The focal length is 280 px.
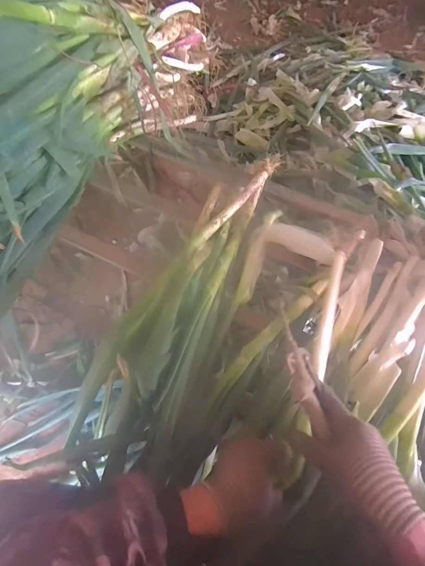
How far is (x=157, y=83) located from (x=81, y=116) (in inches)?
8.16

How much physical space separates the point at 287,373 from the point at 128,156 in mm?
1053

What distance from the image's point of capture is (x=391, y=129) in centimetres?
96.9

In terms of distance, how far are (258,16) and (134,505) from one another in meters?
2.095

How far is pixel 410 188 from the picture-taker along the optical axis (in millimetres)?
831

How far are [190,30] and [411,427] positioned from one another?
0.936 metres

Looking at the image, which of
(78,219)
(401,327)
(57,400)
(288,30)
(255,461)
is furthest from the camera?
(288,30)

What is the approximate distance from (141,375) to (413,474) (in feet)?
1.448

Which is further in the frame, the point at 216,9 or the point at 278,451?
the point at 216,9

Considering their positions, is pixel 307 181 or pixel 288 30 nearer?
pixel 307 181

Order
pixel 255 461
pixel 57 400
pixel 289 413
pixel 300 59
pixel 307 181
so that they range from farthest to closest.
pixel 300 59
pixel 307 181
pixel 57 400
pixel 289 413
pixel 255 461

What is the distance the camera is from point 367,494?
0.271m

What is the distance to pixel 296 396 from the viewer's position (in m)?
0.342

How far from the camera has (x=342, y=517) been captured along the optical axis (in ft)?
1.247

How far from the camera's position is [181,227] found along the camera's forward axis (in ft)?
3.240

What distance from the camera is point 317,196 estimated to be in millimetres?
880

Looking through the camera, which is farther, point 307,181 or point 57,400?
point 307,181

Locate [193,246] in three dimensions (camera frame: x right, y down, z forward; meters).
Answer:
(-0.038, -0.073, 0.564)

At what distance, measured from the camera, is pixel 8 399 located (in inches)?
29.28

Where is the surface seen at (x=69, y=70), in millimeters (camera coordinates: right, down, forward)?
(-253, -376, 493)

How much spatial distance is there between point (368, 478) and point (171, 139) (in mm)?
768

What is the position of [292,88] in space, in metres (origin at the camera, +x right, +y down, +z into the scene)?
(0.312, -0.762, 1.089)

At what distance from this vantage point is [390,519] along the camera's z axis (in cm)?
25.6
